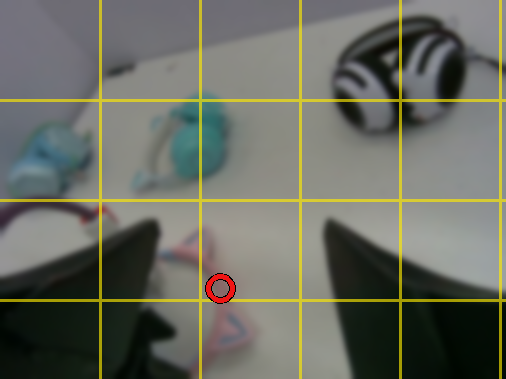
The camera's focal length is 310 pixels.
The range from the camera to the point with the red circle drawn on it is 37.8 cm.
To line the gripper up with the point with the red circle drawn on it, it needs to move 3.4 cm to the left.
